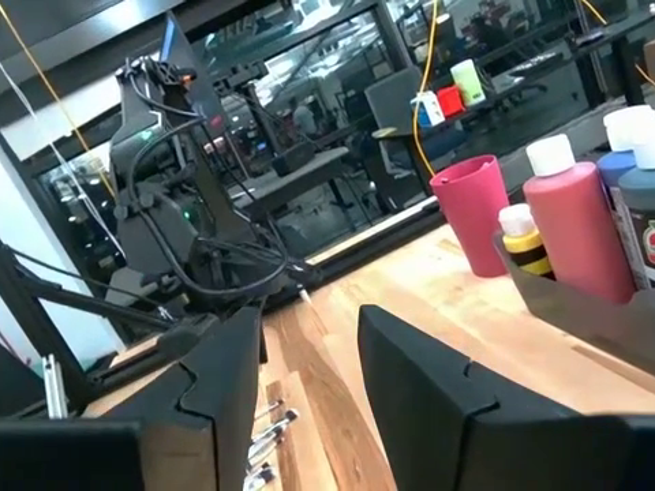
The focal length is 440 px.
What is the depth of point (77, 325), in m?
3.43
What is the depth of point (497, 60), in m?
3.12
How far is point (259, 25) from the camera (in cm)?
385.3
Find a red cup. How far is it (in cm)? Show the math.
Location: (470, 183)
Edges: (460, 163), (506, 271)
Apparent size = √((506 - 460)² + (271 - 163)²) = 117 px
Real size ≈ 14.1 cm
Depth = focal length · real size / apparent size = 440 · 14.1 / 117 = 53.0 cm
